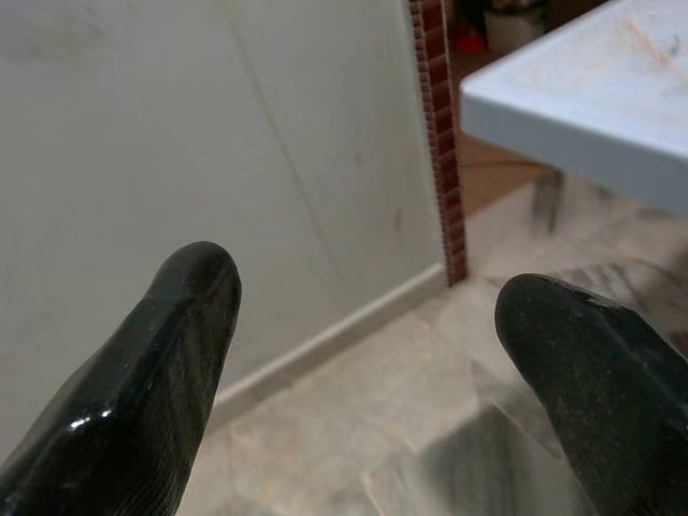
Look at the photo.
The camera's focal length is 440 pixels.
Which one is farther, camera-wise: pixel [359, 444] or pixel [603, 105]? Pixel [359, 444] is more distant.
What's the distance from my viewpoint to pixel [415, 470]? Roughly is fine. Somewhere near 34 inches.
Depth to pixel [341, 231], please. Roughly is fine. Maybe 36 inches.
What's the camera depth reading for pixel [288, 175]? Roughly is fine. Roughly 32 inches from the viewpoint.
What depth does the camera see pixel [223, 476] at? Roughly is fine. Around 37 inches.
